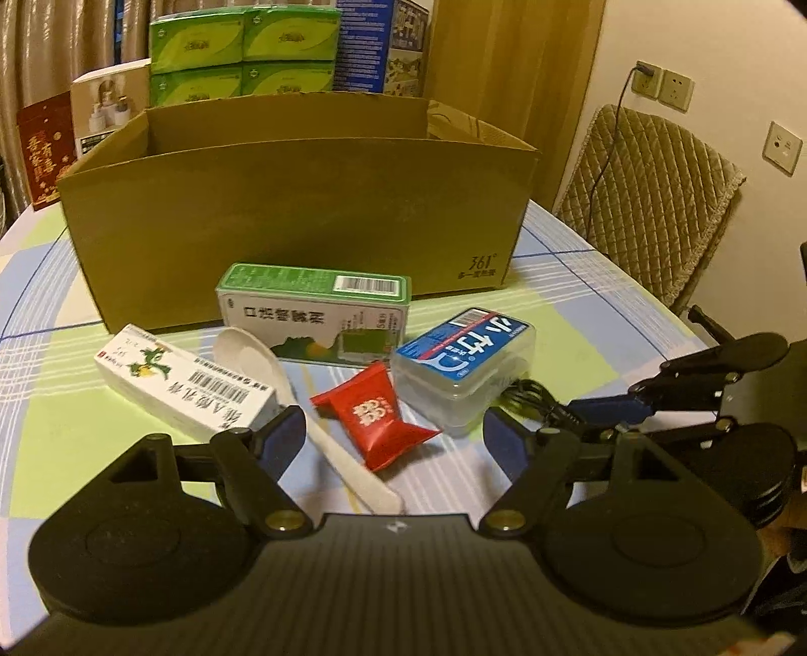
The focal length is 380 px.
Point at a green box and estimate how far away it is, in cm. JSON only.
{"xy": [313, 313], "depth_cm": 22.8}
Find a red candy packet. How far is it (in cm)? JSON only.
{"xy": [376, 422], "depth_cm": 19.3}
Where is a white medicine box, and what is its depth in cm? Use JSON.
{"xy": [187, 389], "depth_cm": 18.8}
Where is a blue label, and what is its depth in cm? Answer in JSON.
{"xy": [464, 364], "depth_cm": 20.9}
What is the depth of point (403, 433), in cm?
18.9
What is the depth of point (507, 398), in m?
0.235
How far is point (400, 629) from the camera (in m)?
0.037
